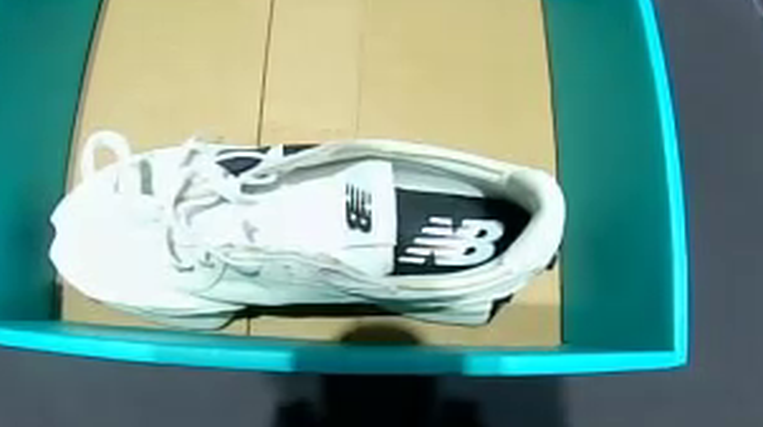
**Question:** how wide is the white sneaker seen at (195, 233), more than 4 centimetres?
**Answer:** Yes.

